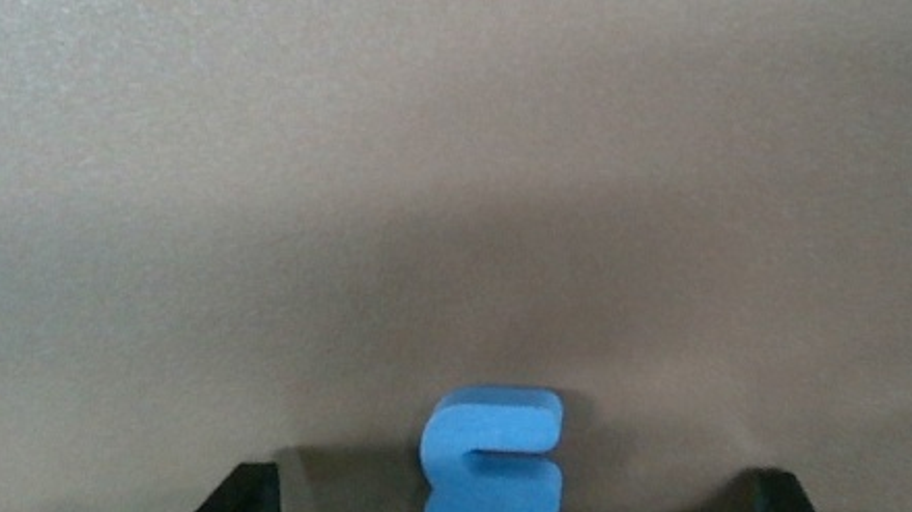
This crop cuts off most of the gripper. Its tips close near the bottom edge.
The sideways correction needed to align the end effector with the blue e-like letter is 0.1 inches to the left.
